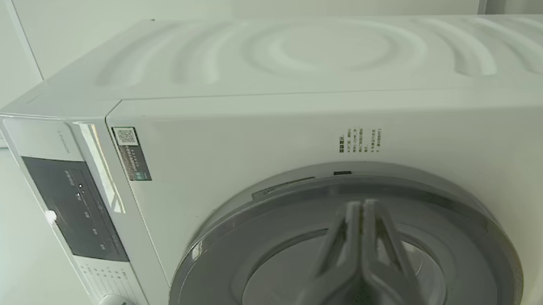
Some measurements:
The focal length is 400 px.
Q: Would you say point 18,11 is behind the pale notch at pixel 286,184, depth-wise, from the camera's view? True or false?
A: True
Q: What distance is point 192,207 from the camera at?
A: About 47.5 centimeters from the camera.
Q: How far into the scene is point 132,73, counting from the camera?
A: It's roughly 50.4 centimeters from the lens.
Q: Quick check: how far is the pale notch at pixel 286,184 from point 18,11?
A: Looks like 87.0 centimeters.
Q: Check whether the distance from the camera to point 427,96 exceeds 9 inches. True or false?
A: True
